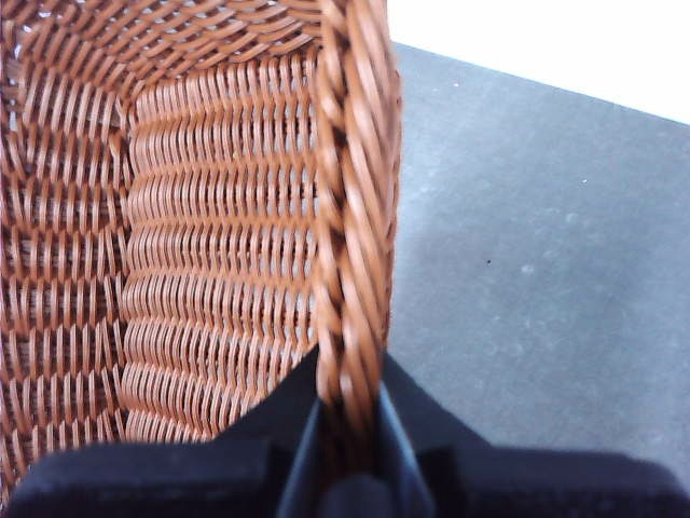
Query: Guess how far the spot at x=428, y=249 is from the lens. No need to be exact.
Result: 54 centimetres.
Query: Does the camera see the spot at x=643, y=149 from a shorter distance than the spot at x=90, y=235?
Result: Nope.
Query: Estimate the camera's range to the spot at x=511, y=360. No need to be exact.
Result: 47 centimetres.
